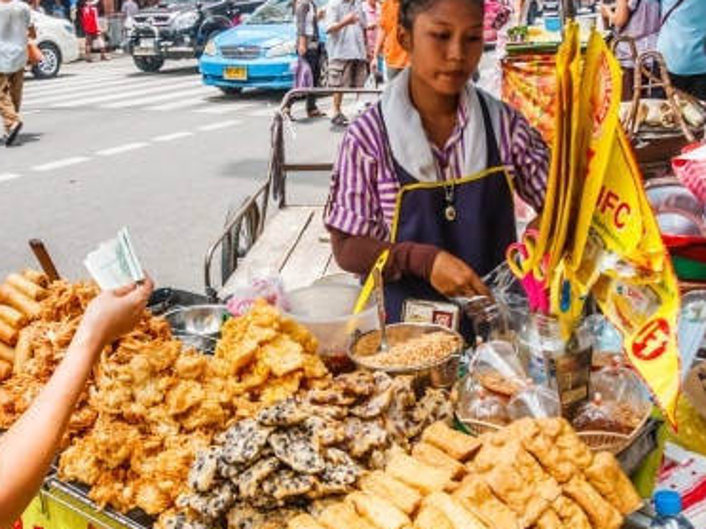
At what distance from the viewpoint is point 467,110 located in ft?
9.28

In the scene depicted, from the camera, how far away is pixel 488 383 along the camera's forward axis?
82.5 inches

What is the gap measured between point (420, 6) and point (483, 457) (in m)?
1.49

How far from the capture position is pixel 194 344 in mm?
2607

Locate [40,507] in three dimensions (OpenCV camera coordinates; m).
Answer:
(-0.80, 0.62, 2.26)

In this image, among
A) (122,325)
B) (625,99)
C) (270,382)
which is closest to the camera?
(122,325)

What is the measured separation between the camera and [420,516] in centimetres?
165

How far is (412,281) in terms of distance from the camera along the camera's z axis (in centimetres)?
282

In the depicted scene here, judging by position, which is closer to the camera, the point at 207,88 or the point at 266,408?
the point at 266,408

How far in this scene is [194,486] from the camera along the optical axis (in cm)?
183

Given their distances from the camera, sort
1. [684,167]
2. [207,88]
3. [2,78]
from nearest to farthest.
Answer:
[684,167] < [2,78] < [207,88]

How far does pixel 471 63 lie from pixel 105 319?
4.96 ft

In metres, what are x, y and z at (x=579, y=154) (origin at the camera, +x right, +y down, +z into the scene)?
(0.45, -0.22, 1.85)

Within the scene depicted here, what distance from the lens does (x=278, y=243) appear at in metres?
5.75

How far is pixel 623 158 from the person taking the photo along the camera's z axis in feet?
5.90

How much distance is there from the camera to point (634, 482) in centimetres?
201

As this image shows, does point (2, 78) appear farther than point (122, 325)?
Yes

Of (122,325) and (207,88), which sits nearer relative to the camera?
(122,325)

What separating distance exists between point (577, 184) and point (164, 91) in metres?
16.6

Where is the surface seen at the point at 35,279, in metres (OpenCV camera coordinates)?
(-0.99, 0.05, 2.75)

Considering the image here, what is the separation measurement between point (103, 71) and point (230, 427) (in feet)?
70.8

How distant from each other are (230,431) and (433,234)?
45.5 inches

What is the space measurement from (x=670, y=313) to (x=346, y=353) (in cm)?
91
